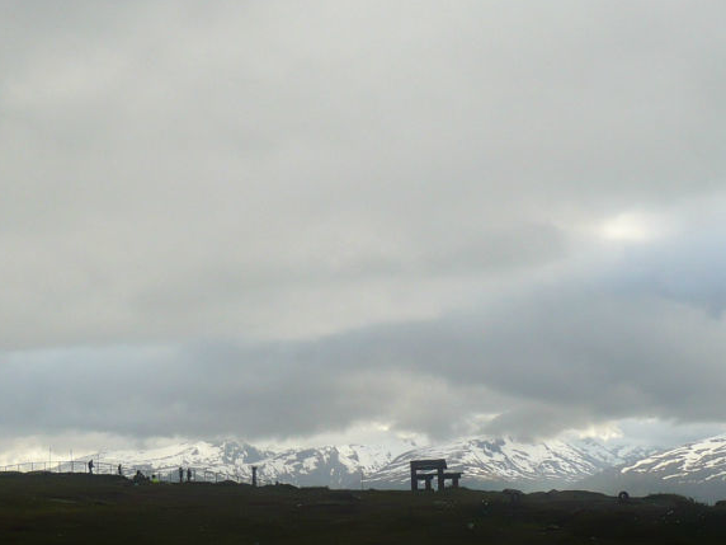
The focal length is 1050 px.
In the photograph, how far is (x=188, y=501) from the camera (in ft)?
224

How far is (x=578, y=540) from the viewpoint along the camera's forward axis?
170 ft

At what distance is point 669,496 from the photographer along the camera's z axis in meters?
66.1

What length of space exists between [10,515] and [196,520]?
10.5 meters

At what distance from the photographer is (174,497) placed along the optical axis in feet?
233

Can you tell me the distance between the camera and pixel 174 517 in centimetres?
6025

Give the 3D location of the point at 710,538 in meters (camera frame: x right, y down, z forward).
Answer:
(16.61, 12.81, 50.65)

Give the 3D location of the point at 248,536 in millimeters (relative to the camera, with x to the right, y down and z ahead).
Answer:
(-6139, 14161, 55523)

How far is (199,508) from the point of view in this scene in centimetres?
6362

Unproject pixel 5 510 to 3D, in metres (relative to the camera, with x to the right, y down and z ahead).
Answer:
(-21.17, 14.15, 61.27)

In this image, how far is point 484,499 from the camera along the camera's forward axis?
63.1 m

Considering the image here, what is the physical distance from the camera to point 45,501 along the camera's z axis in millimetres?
67272

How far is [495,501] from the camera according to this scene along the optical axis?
200 feet
